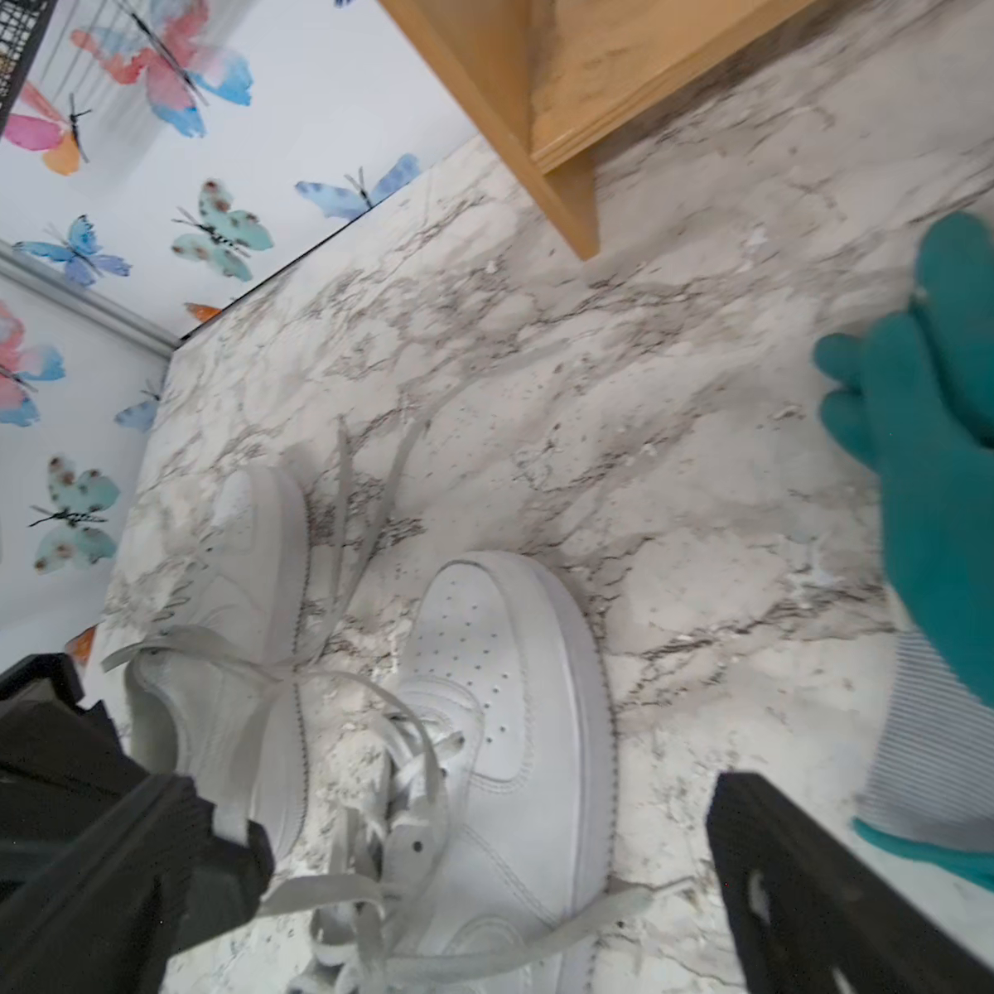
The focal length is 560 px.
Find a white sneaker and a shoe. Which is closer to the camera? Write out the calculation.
White sneaker: at (239, 591), depth ~ 38.9 cm
Shoe: at (476, 854), depth ~ 21.1 cm
Depths: 21.1 < 38.9
Closer: shoe
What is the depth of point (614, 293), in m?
0.32
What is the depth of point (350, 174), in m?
0.56
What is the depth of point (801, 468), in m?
0.23
